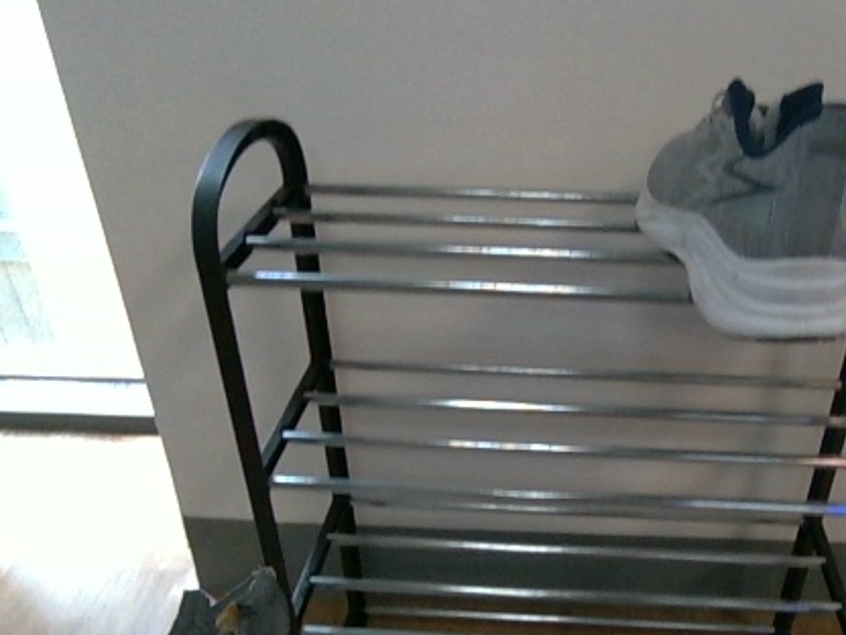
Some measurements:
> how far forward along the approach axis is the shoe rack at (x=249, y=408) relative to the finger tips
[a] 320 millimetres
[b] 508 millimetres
a
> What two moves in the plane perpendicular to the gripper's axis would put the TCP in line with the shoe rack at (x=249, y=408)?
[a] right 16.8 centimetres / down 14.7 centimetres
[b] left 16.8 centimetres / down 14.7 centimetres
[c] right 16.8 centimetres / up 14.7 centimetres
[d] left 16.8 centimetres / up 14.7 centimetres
b
